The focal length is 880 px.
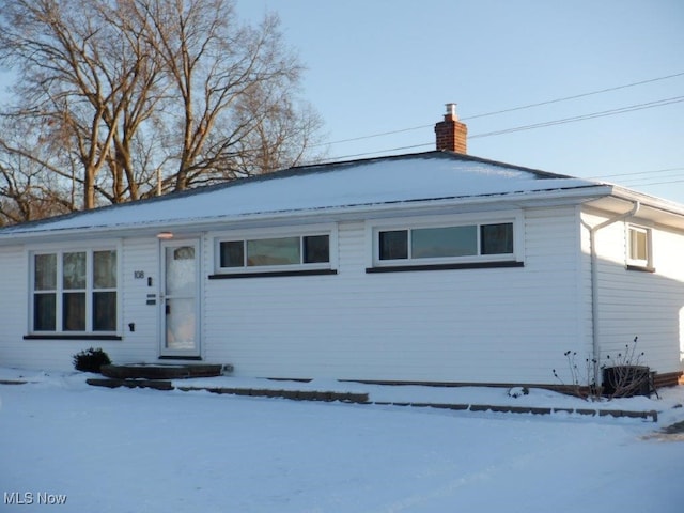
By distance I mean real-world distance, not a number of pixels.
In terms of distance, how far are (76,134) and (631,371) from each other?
27.9 meters

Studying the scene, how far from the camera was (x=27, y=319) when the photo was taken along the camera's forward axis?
55.3 ft

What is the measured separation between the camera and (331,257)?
44.8 ft

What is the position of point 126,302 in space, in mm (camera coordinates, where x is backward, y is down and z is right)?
(-15688, 828, -3838)

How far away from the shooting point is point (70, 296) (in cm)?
1652

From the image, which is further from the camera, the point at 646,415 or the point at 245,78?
the point at 245,78

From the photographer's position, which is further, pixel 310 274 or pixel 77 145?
pixel 77 145

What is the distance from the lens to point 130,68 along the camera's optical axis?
119 feet

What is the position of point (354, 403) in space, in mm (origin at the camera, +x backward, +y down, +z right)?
(-12117, 2023, 169)

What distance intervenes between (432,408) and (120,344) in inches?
262

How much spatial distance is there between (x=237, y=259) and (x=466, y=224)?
13.3 feet

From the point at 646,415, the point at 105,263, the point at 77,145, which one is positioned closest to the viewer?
the point at 646,415

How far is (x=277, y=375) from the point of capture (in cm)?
1402

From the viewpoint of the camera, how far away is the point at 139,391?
13.5m

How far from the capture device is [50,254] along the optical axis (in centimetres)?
1680

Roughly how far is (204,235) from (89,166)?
70.3 ft

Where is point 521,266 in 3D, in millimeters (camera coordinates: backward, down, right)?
(-12227, 141, 2486)

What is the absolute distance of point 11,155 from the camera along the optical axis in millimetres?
36625

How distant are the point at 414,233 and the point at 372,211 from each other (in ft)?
2.46

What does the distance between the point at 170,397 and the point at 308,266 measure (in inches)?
115

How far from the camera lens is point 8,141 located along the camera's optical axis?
34875 millimetres

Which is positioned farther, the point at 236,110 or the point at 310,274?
the point at 236,110

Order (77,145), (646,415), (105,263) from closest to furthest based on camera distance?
(646,415) < (105,263) < (77,145)
